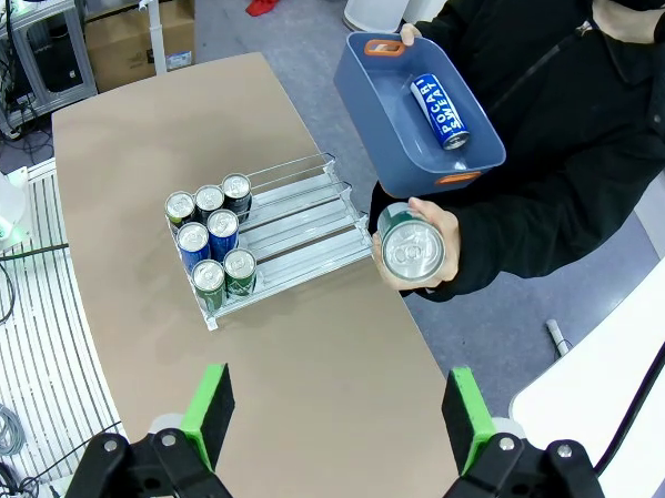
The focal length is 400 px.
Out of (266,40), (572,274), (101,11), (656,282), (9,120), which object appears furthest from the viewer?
(266,40)

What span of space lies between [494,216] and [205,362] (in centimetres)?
54.3

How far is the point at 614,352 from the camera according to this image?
0.886 m

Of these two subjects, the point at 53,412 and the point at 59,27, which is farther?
the point at 59,27

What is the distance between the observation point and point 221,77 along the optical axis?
95.2cm

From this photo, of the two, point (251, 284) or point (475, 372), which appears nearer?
point (251, 284)

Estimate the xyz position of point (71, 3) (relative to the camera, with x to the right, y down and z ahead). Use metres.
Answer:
(-1.104, -1.064, 1.206)

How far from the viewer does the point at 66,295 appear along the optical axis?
30.43 inches

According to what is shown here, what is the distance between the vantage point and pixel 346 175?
2.002 metres

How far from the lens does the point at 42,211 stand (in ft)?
2.753

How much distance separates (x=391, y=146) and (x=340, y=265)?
0.316 m

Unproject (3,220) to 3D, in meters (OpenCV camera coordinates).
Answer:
(-0.810, -0.082, 0.746)

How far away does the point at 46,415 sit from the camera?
0.656 meters

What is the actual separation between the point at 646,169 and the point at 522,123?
234 mm

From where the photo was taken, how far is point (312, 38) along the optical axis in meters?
2.350

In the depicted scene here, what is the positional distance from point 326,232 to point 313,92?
62.63 inches

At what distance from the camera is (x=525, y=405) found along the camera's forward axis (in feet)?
2.539

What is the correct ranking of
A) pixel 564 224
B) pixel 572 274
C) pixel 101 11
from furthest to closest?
pixel 572 274
pixel 101 11
pixel 564 224

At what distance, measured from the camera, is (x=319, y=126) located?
81.88 inches

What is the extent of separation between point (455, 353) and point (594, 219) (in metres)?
1.341

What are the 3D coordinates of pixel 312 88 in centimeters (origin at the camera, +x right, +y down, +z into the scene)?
(-11.3, -92.7, 217.4)

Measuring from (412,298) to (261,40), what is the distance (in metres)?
1.797

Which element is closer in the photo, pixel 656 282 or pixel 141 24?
pixel 656 282
